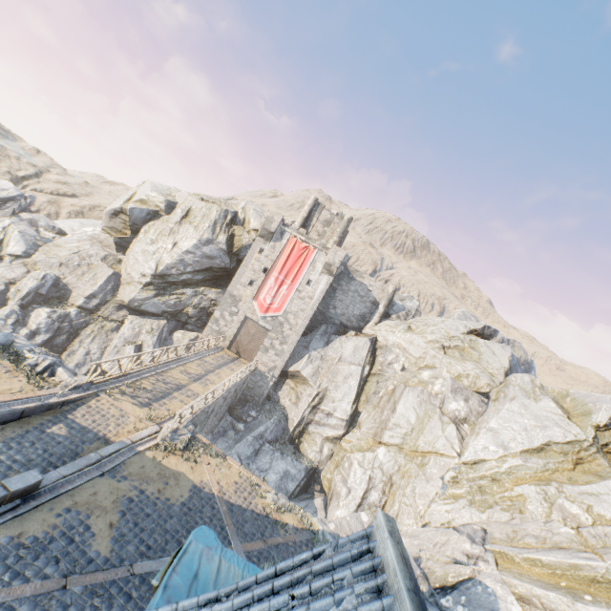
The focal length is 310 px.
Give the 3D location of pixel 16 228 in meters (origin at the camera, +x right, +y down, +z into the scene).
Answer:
(-30.28, -8.06, 32.03)

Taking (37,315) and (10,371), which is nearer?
(10,371)

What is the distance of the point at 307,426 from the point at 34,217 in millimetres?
39081

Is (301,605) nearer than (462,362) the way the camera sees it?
Yes

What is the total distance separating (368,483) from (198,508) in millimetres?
14715

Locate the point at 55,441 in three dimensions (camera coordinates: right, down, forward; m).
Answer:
(-8.68, 4.73, 10.62)

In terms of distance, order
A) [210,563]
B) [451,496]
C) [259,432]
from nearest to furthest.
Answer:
[210,563], [451,496], [259,432]

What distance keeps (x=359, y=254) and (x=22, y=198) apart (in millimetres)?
59221

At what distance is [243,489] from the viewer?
12.8 metres

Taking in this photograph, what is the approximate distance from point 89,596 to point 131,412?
747 cm

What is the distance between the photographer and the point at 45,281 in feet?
96.2

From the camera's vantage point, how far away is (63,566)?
275 inches

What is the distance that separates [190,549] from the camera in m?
5.45

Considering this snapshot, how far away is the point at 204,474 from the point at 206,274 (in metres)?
24.1

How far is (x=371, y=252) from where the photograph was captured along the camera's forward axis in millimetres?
77188

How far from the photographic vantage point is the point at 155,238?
33469 mm

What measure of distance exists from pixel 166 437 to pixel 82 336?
22877mm

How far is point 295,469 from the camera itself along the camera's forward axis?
24.9 meters

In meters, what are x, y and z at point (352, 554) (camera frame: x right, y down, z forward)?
(0.43, 2.25, 2.76)

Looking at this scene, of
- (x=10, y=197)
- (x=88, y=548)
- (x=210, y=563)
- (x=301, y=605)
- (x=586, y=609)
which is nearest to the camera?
(x=301, y=605)

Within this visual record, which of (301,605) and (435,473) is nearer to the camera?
(301,605)

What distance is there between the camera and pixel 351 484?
72.3 feet

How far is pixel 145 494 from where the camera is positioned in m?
9.98
